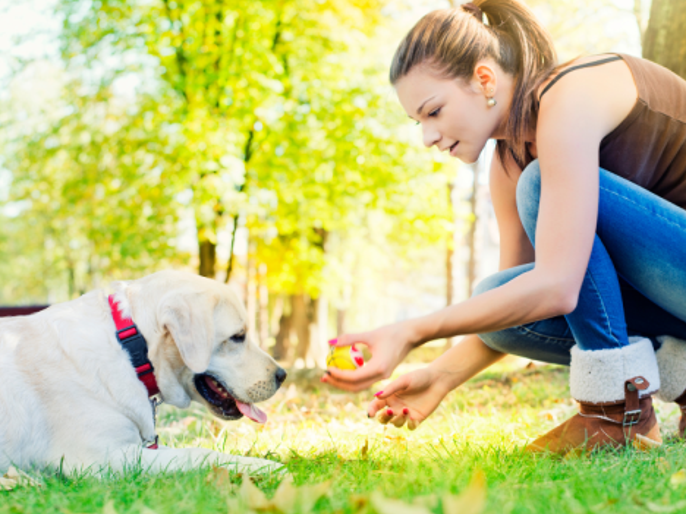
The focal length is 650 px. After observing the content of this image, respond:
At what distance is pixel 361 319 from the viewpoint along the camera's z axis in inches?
1526

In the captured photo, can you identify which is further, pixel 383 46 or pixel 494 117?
pixel 383 46

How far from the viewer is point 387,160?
1211 centimetres

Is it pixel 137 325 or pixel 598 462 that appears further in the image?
pixel 137 325

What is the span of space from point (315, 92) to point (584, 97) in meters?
9.77

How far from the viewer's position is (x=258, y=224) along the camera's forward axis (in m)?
12.2

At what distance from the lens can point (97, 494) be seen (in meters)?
2.12

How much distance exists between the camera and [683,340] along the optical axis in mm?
2964

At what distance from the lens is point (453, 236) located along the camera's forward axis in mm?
15527

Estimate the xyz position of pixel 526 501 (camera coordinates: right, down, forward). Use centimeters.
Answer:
(51, 68, 176)

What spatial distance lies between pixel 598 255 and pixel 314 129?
31.2ft

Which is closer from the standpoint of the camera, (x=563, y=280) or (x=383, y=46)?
(x=563, y=280)

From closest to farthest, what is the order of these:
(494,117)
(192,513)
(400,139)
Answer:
1. (192,513)
2. (494,117)
3. (400,139)

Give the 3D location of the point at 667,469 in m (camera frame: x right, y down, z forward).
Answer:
(1.10, 0.72, 2.14)

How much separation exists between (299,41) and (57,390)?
10255 millimetres

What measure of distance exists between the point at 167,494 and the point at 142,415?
100 centimetres

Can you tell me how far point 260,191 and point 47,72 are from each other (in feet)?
49.7

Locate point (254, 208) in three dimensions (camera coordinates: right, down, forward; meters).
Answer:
(-1.52, -0.83, 11.22)

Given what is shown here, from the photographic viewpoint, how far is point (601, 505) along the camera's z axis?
1.69 m

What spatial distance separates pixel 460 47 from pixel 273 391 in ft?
6.33

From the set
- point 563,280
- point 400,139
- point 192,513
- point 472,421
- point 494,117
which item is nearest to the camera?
point 192,513

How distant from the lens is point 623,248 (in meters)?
2.72

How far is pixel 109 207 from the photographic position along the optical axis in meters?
13.6
